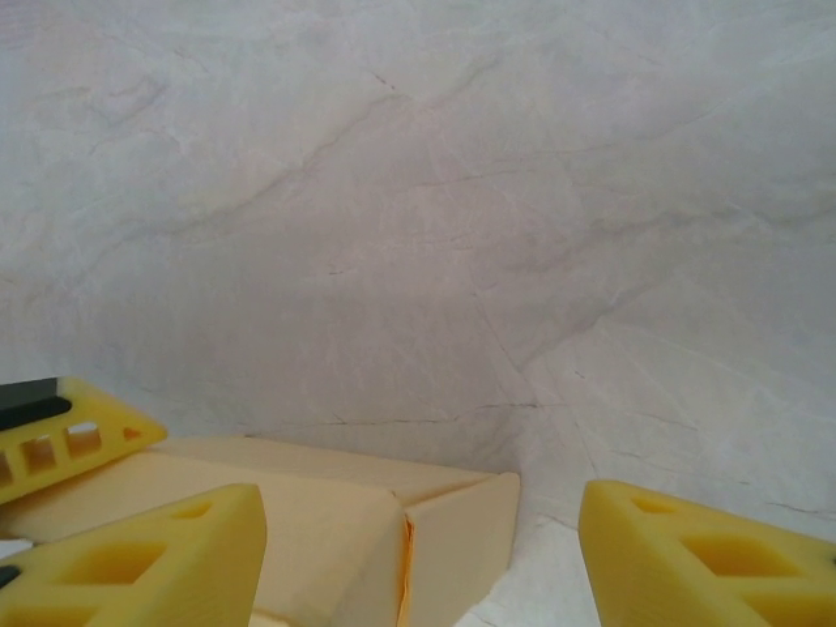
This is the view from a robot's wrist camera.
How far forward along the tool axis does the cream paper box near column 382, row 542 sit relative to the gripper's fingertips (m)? It's 0.019 m.
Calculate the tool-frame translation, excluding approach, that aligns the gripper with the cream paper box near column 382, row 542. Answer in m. The gripper should go 0.009 m to the left and 0.032 m down.
